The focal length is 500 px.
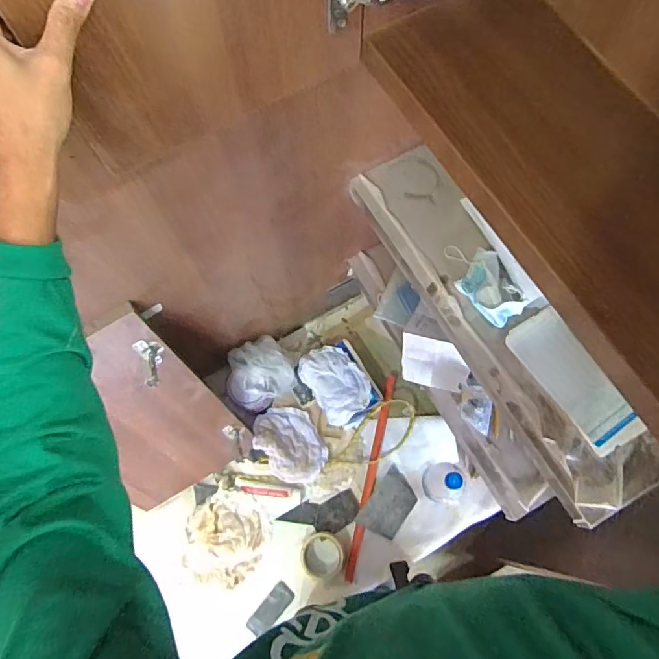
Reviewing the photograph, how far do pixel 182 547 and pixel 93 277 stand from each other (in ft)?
2.154

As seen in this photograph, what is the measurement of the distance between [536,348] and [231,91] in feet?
1.740

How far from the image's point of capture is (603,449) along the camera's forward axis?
0.673m

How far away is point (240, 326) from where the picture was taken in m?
1.108

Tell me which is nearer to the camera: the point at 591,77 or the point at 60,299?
the point at 60,299

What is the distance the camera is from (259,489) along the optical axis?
1.129 meters

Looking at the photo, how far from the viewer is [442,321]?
2.475 feet

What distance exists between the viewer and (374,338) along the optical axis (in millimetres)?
1313

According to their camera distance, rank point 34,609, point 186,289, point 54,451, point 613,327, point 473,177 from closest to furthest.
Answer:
point 34,609 → point 54,451 → point 613,327 → point 473,177 → point 186,289

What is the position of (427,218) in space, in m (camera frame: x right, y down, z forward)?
(0.160, -0.181, 0.809)

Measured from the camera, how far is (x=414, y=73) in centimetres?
53.5

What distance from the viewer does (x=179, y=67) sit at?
0.461m

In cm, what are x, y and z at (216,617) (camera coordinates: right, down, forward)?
(-23.5, 60.1, 103.6)

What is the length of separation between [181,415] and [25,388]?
656 millimetres

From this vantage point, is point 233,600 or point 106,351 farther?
point 233,600

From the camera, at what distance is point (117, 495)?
410 mm

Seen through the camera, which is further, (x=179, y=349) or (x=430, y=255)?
(x=179, y=349)

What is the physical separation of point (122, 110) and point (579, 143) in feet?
1.504

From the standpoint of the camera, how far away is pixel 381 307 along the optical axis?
3.506 feet

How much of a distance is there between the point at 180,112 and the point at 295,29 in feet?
0.462

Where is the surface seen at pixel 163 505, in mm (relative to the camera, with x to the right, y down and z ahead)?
(-368, 391, 1101)

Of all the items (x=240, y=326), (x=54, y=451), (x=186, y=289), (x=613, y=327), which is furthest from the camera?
(x=240, y=326)

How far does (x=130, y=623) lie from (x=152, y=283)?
57.3 centimetres
